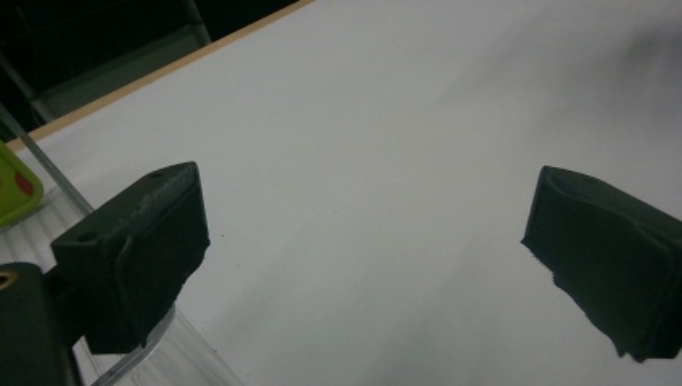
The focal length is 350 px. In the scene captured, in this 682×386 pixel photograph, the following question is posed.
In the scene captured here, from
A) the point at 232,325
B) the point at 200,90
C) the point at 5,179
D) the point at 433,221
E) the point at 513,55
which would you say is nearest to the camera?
the point at 232,325

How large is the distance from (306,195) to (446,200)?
0.083 metres

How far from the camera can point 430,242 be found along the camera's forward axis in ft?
0.575

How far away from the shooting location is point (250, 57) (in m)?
0.410

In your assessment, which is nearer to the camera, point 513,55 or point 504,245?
point 504,245

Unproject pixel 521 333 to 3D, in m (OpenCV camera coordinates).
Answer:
(0.071, 0.055, 0.136)

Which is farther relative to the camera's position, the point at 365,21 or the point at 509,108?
the point at 365,21

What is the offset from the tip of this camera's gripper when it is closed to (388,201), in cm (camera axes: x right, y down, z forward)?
(2.3, 1.0, 9.3)

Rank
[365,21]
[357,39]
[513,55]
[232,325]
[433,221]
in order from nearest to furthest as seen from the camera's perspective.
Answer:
[232,325], [433,221], [513,55], [357,39], [365,21]

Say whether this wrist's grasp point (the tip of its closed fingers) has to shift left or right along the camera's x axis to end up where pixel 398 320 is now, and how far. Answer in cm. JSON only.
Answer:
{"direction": "right", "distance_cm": 2.0}

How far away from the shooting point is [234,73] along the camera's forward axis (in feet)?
1.255

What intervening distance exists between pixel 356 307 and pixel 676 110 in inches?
9.33

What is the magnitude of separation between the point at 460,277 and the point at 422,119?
0.134 meters

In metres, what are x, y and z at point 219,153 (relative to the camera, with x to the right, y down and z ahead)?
(-0.093, -0.031, 0.267)

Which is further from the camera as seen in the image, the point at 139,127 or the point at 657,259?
the point at 139,127

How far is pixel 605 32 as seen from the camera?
1.008 feet

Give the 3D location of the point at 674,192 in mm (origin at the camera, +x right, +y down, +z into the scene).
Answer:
(166, -1, 173)

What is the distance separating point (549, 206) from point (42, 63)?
1.954 metres

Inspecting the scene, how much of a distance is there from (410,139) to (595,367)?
0.524 ft

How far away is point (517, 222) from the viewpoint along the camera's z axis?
175 millimetres

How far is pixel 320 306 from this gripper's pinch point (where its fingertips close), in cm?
7.7

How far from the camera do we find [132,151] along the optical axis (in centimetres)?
29.2

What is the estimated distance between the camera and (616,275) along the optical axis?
0.068 meters

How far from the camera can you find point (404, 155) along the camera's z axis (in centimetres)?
22.9

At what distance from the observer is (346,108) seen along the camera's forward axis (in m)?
0.286

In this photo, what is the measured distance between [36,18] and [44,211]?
5.534 feet

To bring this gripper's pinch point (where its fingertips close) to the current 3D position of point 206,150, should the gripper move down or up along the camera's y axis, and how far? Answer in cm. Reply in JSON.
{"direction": "up", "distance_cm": 2.9}
